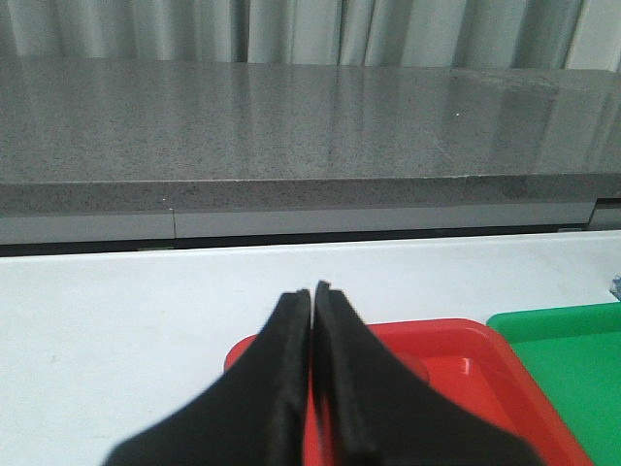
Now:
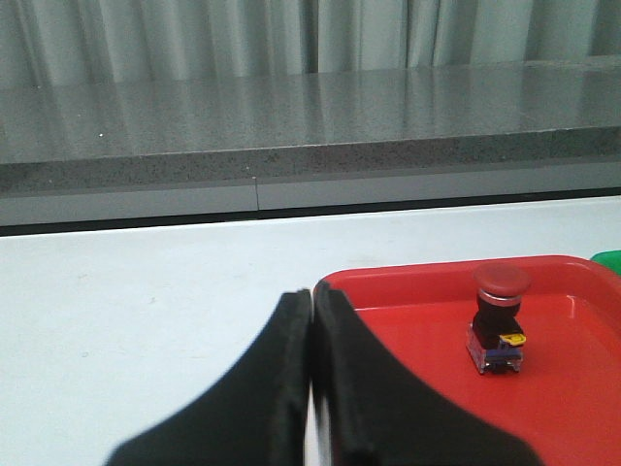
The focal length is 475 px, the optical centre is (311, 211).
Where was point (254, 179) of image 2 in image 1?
[171, 210]
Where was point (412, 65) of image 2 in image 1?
[344, 63]
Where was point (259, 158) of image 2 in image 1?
[177, 190]
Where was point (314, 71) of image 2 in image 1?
[244, 60]
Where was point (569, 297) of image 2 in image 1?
[465, 359]
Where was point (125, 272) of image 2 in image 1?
[24, 319]
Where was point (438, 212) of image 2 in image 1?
[356, 247]
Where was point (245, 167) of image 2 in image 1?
[162, 199]
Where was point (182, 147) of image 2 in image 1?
[92, 172]
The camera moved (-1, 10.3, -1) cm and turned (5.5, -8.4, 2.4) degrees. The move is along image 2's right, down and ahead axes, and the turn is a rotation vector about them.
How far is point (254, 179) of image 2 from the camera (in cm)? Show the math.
Match in image 1: (171, 210)
Lens distortion: small
Without the rotation = (171, 210) rotated by (-5.5, 8.4, -2.4) degrees = (245, 259)
Shift in y = 259 - 179 = 80 px
Pixels from centre = 259 - 211 = 48 px
Depth = (focal length × move down - pixels from centre × move ahead) / shift = (475 × 10.3 - 48 × (-1)) / 80 = (4892.5 - (-48)) / 80 = 4940.5 / 80 = 61.8 cm
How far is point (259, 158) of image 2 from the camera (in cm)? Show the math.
Match in image 1: (177, 190)
Lens distortion: small
Without the rotation = (177, 190) rotated by (-5.5, 8.4, -2.4) degrees = (250, 240)
Shift in y = 240 - 158 = 82 px
Pixels from centre = 240 - 211 = 29 px
Depth = (focal length × move down - pixels from centre × move ahead) / shift = (475 × 10.3 - 29 × (-1)) / 82 = (4892.5 - (-29)) / 82 = 4921.5 / 82 = 60.0 cm
